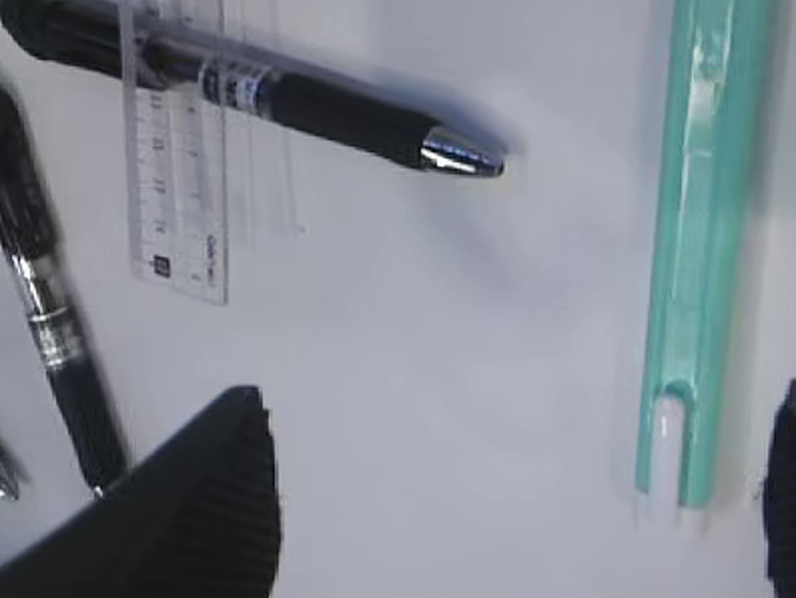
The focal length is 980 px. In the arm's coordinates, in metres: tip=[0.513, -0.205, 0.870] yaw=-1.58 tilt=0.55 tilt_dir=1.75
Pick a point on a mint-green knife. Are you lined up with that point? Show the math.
Mint-green knife: pixel (712, 175)
Where the gripper would land: (709, 180)
Gap right in the image: about 0.000 m
Gap up in the image: about 0.001 m
Image right, in the arm's axes = (cos(yaw), sin(yaw)) = (cos(-1.58), sin(-1.58)) = (-0.009, -1.000)
Image up, in the arm's axes = (-sin(yaw), cos(yaw)) = (1.000, -0.009)
Move = gap right * image right + gap up * image up = 0.000 * (-0.009, -1.000) + 0.001 * (1.000, -0.009) = (0.001, 0.000) m
Target = tip + move = (0.513, -0.205) + (0.001, 0.000) = (0.514, -0.205) m
Length of the move = sqrt(0.001^2 + 0.000^2) = 0.001 m
Lined up (within 0.02 m)? 0.001 < 0.02, so yes
